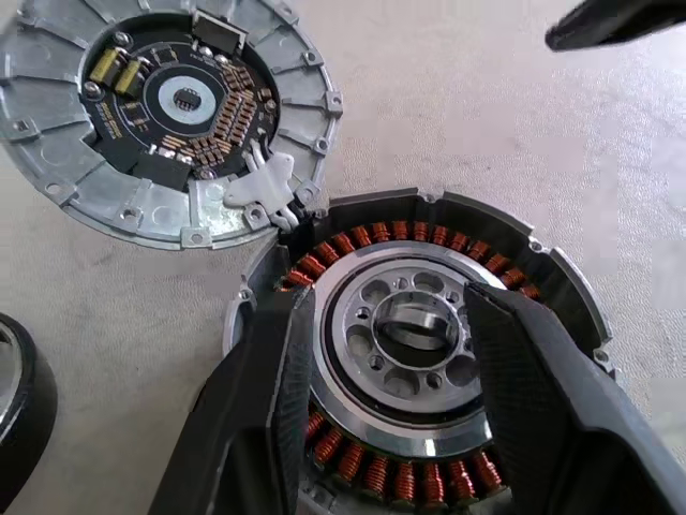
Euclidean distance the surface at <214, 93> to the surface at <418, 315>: 8.8cm
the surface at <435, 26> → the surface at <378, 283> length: 20.6cm
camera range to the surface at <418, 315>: 10.9cm
